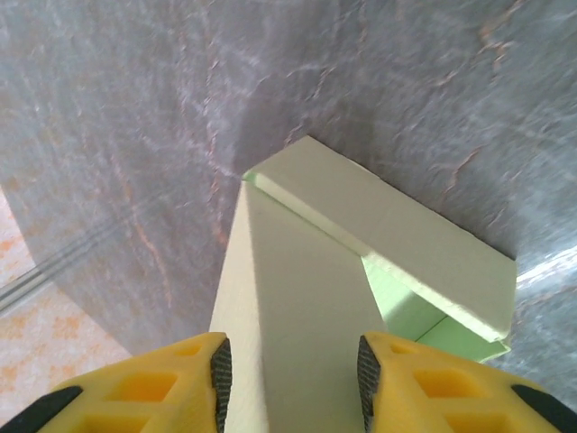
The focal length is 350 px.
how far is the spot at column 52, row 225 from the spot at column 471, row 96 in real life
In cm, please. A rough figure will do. About 51 cm.
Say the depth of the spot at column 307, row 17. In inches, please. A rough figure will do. About 5 in.
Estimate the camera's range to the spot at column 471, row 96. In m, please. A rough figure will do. About 0.11 m.
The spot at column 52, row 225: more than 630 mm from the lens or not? No.
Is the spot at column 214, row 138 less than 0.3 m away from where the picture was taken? Yes.
